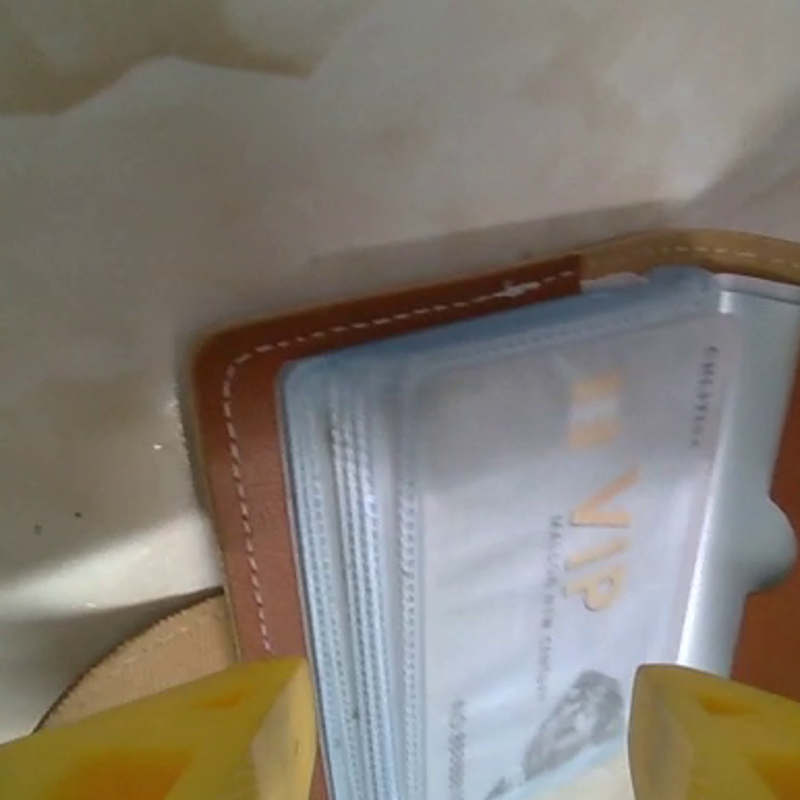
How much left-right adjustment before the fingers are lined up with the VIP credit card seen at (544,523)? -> Around 11 mm to the right.
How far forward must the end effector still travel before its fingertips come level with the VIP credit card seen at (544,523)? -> That'd be 34 mm.
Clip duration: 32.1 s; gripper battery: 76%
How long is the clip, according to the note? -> 32.1 s
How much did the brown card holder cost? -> The photo doesn't show its price, so I can't tell.
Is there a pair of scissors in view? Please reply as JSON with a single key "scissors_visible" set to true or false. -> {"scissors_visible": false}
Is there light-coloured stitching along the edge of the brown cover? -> Yes, there is.
